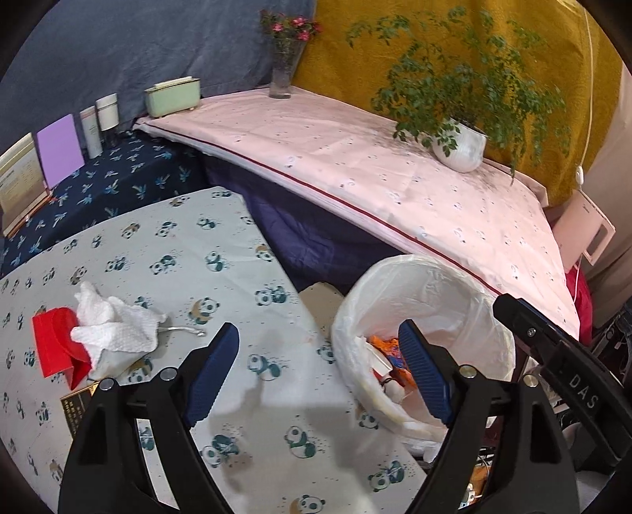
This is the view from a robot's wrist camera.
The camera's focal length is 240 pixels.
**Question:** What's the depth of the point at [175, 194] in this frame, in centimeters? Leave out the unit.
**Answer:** 64.3

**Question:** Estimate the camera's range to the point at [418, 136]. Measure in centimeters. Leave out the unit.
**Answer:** 54.8

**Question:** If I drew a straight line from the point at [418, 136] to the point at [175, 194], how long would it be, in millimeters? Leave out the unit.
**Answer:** 725

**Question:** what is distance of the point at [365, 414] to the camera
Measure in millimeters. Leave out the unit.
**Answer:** 187

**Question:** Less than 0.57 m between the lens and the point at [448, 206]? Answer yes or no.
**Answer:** Yes.

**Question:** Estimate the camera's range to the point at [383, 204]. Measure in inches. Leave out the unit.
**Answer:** 13.9

